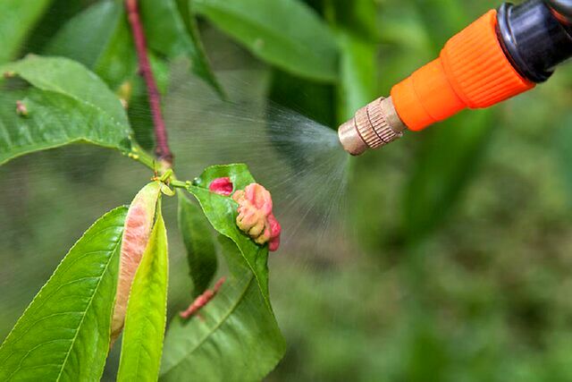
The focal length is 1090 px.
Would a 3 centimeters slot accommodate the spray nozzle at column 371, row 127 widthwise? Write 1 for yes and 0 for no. 1
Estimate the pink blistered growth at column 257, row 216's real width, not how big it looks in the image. It's about 1.4 centimeters across.
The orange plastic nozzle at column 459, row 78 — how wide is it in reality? Looks like 2.5 centimeters.
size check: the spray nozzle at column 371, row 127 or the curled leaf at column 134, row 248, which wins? Looks like the curled leaf.
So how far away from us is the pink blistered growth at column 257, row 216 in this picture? Depth: 39.2 centimeters.
